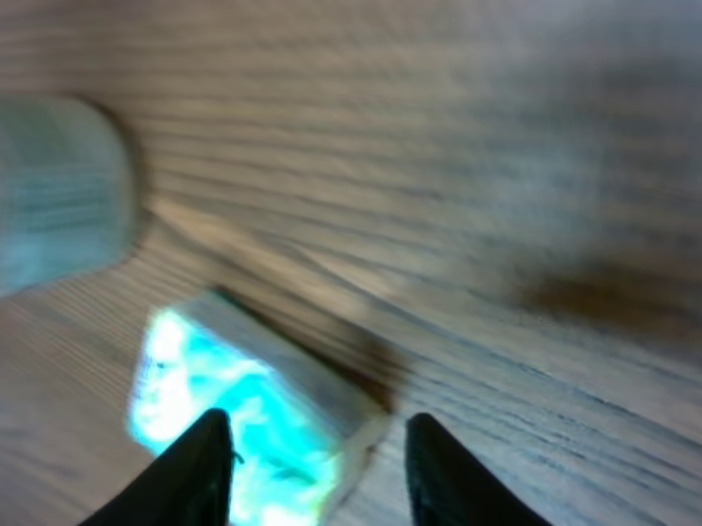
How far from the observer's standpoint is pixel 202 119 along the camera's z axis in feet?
0.498

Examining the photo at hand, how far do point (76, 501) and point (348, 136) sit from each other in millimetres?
255

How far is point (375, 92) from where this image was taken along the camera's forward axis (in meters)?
0.124

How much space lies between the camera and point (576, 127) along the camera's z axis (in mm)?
105

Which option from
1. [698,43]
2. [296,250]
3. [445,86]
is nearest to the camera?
[698,43]

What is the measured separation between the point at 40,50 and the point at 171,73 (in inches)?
2.97

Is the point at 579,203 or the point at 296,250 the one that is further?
the point at 296,250

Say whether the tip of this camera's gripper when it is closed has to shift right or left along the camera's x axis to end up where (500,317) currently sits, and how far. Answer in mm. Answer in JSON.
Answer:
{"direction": "right", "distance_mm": 43}

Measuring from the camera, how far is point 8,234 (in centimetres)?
12.9

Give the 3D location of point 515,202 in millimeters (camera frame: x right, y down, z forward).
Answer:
(39, -14, 114)

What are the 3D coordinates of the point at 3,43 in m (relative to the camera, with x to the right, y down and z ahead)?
(-0.149, -0.095, 0.193)

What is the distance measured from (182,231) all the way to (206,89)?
0.164ft

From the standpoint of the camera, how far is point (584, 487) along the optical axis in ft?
0.399

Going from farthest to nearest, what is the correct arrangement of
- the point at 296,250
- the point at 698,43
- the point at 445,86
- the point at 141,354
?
the point at 141,354 > the point at 296,250 > the point at 445,86 > the point at 698,43

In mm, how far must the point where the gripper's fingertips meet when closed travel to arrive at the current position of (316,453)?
31

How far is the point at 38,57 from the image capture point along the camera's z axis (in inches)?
7.23

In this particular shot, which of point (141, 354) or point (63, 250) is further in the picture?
point (141, 354)

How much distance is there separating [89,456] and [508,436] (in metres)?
0.211

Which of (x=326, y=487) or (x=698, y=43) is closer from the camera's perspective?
(x=698, y=43)

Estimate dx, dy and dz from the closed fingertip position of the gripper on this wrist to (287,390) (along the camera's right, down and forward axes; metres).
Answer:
(-0.012, 0.001, 0.036)

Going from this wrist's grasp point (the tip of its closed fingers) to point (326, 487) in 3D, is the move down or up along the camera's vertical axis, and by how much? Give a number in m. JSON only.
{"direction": "down", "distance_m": 0.024}

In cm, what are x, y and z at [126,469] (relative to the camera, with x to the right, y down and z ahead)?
(-10.7, 9.9, 21.9)

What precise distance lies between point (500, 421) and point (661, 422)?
36 millimetres

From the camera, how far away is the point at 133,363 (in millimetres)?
198

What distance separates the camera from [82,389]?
222 millimetres

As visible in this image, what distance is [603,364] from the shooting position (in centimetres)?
11.3

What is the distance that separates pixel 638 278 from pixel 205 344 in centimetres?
11.2
